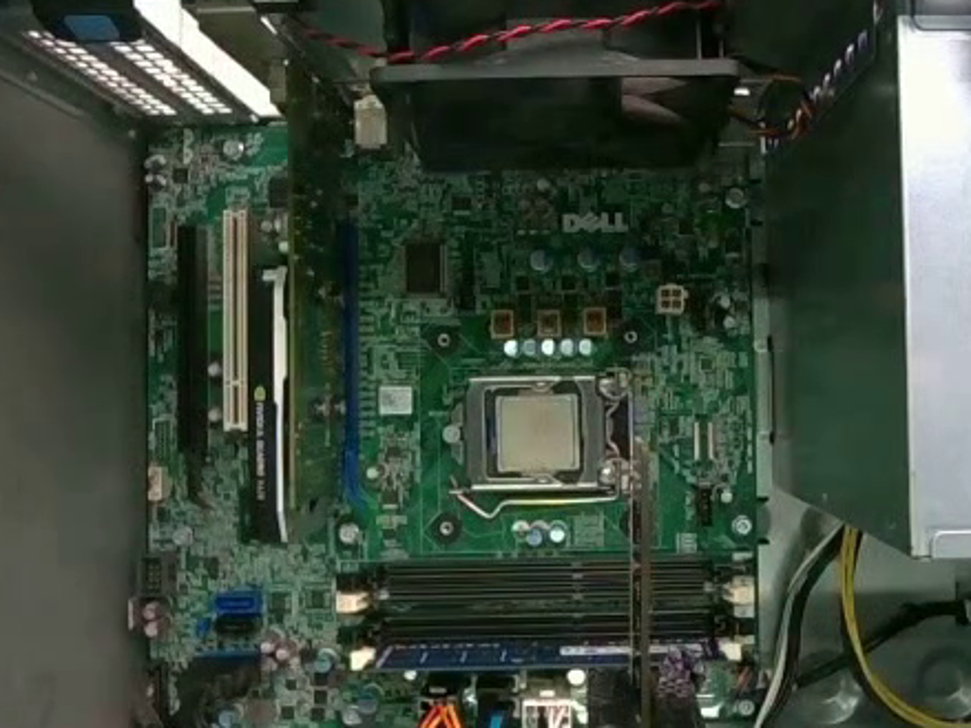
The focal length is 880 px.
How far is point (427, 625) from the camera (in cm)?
34.5
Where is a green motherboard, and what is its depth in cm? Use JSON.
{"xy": [414, 368], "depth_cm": 35.2}
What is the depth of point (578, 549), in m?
0.351
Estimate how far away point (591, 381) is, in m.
0.348
